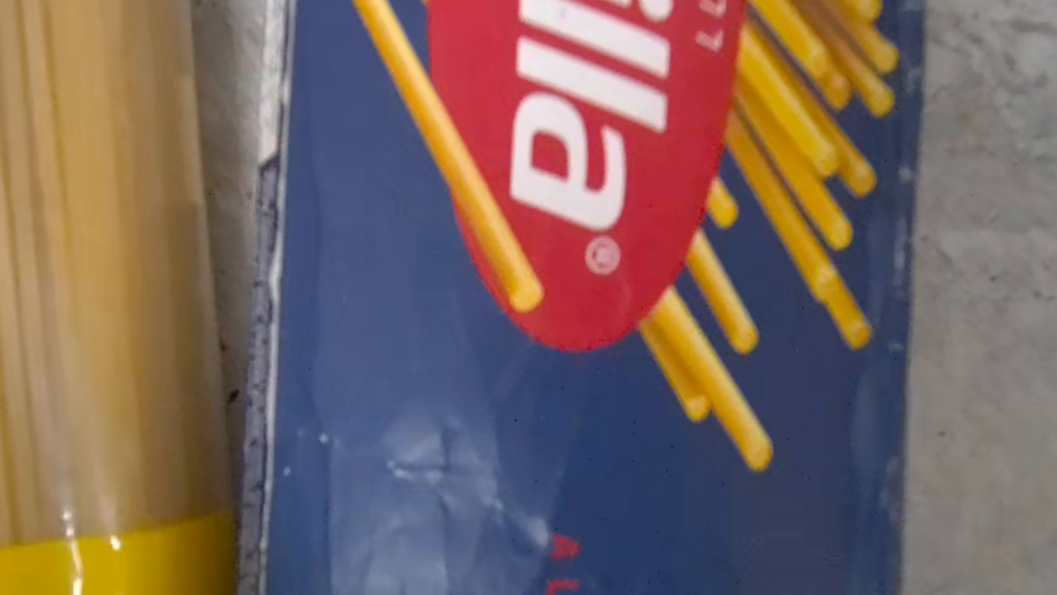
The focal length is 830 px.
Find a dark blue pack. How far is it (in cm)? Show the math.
Location: (581, 397)
Edges: (263, 272), (909, 301)
Size in the image = √((909 − 263)² + (301 − 272)²) = 647 px
Actual size ≈ 7.2 cm
Distance from the camera = focal length × actual size ÷ size in the image = 830 × 7.2 ÷ 647 = 9.2 cm
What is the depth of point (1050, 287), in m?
0.12
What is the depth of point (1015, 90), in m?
0.12
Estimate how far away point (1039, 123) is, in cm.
12.3
